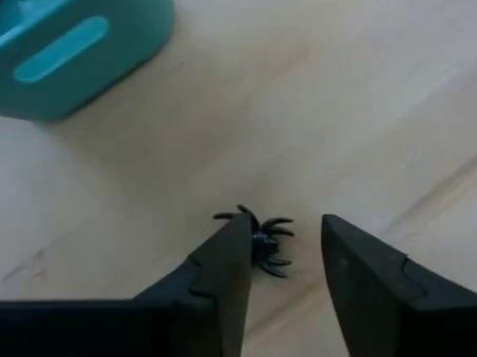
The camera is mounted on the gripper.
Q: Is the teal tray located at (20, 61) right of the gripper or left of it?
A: left
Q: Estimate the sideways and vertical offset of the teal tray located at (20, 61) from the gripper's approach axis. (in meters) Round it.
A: 0.08 to the left; 0.05 up
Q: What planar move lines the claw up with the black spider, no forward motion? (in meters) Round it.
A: 0.01 to the left; 0.02 down
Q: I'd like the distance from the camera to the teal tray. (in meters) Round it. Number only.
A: 0.10
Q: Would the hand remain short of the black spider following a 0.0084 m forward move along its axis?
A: Yes.
